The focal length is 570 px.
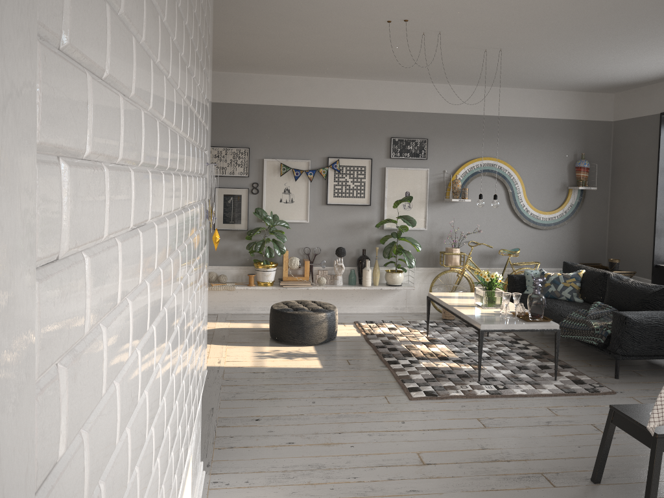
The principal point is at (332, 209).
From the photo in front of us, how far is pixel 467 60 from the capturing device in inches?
238

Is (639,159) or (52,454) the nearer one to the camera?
(52,454)

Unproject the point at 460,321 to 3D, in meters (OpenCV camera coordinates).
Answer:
(1.56, 1.37, 7.00)

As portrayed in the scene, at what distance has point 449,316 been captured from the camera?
712 centimetres

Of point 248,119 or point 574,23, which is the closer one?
point 574,23

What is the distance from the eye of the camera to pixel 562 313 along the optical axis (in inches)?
236

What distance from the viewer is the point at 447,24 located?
473 cm

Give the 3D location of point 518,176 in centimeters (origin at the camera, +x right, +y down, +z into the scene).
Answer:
(248, -44, 764)

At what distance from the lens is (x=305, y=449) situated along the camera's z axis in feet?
11.7

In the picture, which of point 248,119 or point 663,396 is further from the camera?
point 248,119

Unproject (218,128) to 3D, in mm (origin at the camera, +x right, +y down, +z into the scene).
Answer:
(-1406, -1010, 7089)

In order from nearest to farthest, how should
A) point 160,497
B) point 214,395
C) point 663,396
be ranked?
1. point 160,497
2. point 663,396
3. point 214,395

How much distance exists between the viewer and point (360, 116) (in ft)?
24.1

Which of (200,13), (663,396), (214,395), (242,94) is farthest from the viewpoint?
(242,94)

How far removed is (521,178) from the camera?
769 centimetres

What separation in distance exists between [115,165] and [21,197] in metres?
0.40

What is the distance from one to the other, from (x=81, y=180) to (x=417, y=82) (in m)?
7.03

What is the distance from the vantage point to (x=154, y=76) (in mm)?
1240

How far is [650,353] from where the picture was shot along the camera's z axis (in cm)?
506

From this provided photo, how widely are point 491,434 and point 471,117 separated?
4.65 metres

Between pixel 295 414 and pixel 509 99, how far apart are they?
527 centimetres

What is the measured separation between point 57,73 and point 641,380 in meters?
5.62

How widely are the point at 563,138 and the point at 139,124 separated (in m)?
7.55
